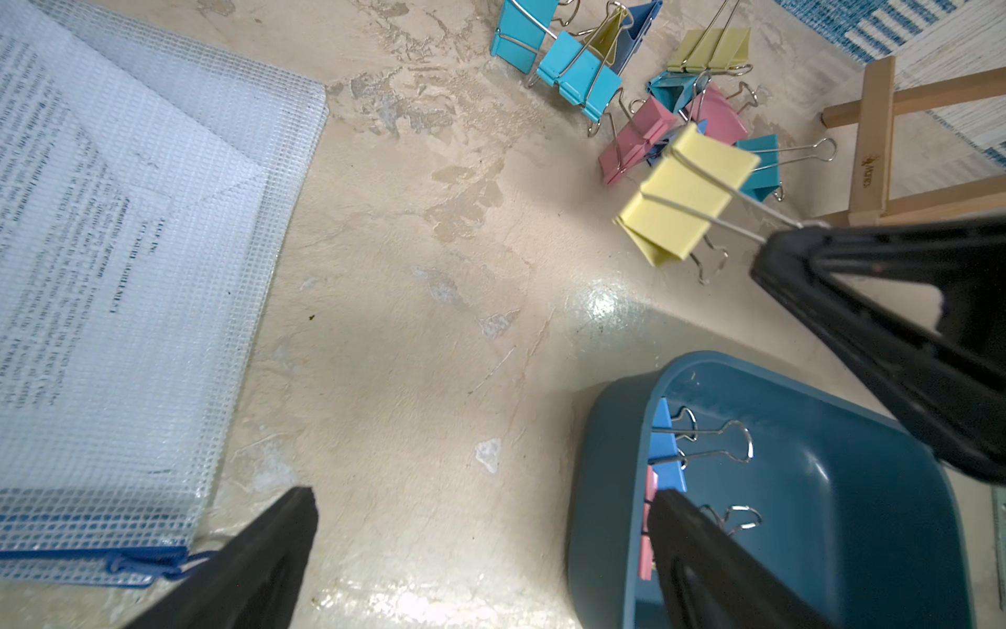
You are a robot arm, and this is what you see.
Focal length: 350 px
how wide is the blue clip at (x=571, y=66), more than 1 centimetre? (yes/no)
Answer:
Yes
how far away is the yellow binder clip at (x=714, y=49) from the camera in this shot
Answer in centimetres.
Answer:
28 centimetres
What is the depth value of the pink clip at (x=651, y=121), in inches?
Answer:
9 inches
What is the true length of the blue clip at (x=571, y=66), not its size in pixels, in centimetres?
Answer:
5 centimetres
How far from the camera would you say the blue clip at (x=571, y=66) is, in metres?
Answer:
0.22 metres
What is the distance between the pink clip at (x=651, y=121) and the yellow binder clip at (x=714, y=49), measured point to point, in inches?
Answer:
5 inches
